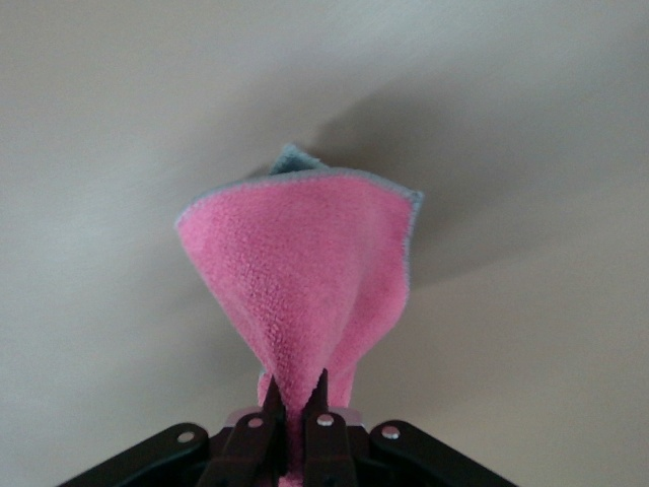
Let me know the depth of point <273, 390>.
Answer: 138 mm
Order point <194, 148> and point <370, 223> by distance to the camera: which is closest?
Answer: Point <370, 223>
Which object has the greater depth, point <265, 192> or point <281, 300>?
Answer: Point <265, 192>
